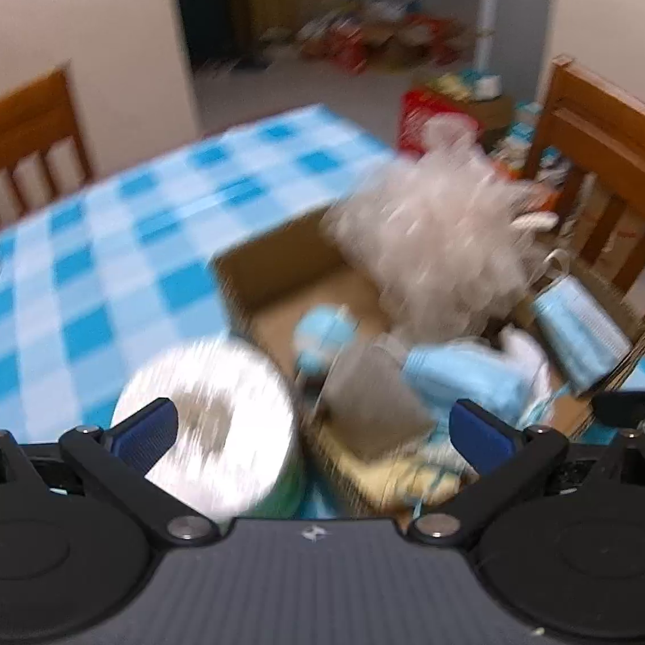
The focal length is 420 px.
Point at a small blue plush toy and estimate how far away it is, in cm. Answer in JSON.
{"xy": [325, 329], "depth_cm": 27.4}
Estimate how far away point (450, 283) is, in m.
0.27
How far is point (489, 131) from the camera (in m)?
1.54
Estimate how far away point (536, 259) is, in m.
0.30
